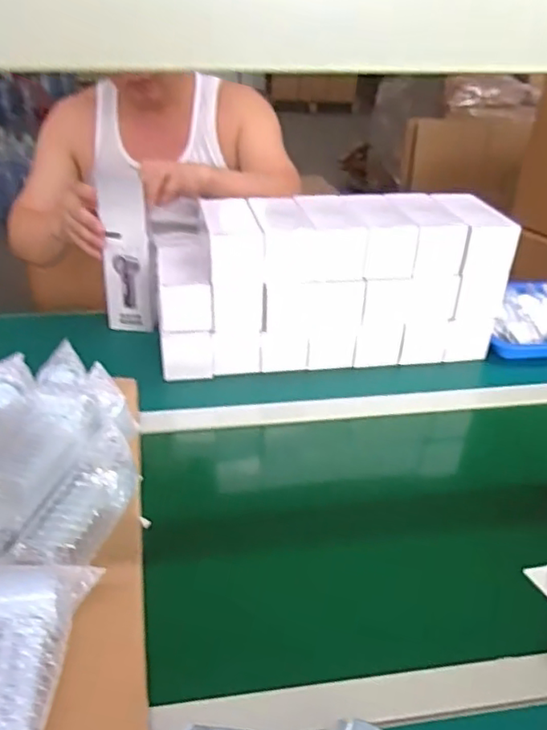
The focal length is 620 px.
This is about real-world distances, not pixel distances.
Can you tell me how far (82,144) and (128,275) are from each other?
0.390 metres

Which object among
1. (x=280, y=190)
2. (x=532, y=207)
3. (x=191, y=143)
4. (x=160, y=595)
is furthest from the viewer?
(x=532, y=207)

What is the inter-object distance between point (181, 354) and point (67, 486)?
12.92 inches

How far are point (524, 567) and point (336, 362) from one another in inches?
16.84

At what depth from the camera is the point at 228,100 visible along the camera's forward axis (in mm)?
1229

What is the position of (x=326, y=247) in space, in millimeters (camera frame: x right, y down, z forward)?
(71, -154, 873)

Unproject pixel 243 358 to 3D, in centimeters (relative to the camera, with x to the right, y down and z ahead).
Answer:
(-4.4, -0.7, 90.6)

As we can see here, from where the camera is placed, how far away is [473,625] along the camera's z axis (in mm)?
574

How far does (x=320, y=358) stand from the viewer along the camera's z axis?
0.942 metres

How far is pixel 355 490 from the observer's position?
3.486 feet

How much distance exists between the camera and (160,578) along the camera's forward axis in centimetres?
58.5

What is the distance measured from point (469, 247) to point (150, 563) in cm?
61.1

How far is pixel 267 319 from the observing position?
0.894 metres

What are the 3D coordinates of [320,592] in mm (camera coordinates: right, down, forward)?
(49, 240, 623)

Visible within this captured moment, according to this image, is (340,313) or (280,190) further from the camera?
(280,190)

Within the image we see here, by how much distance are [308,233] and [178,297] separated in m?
0.194

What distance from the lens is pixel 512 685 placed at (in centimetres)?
48.1

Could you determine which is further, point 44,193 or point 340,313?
point 44,193

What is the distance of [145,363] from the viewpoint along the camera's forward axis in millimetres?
1040

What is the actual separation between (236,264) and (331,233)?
136 mm

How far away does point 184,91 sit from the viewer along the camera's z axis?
1.244 m

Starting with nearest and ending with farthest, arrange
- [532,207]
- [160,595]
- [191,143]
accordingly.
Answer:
[160,595] → [191,143] → [532,207]

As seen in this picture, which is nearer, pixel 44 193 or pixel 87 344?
pixel 87 344
